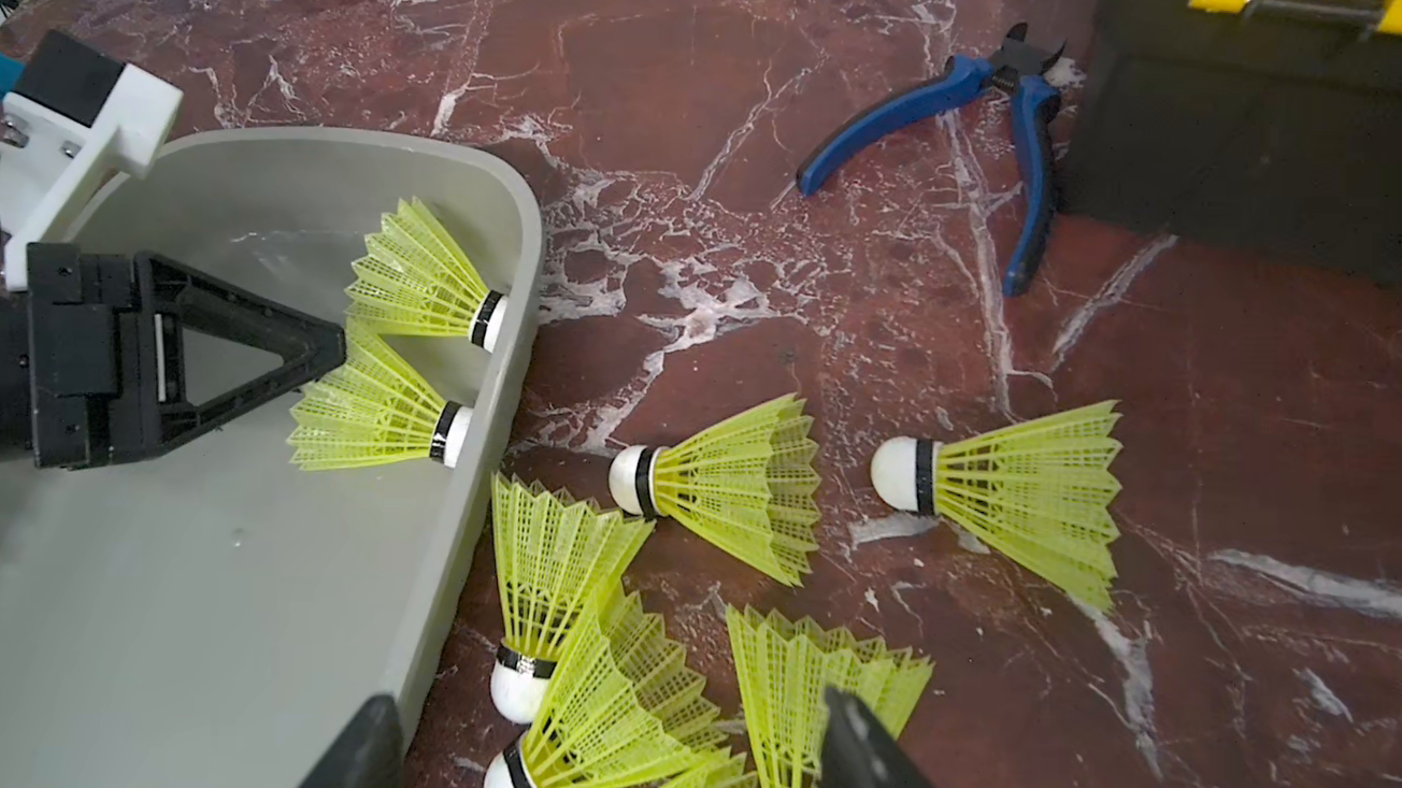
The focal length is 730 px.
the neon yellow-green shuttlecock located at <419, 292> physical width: 5.7 centimetres
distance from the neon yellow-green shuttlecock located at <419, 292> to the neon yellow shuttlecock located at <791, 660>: 20.9 centimetres
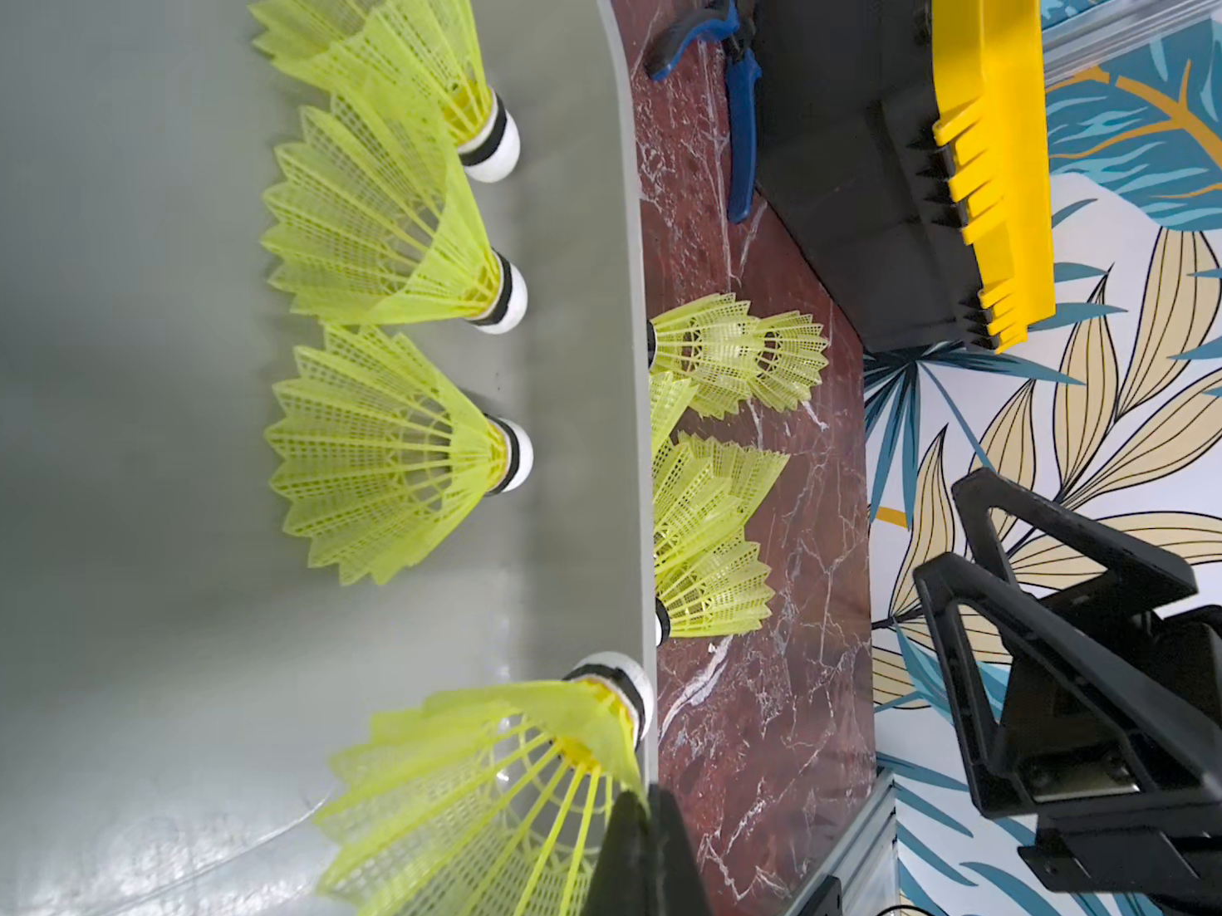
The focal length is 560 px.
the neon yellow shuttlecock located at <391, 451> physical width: 5.9 centimetres
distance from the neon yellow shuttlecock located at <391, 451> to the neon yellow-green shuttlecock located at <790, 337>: 26.8 centimetres
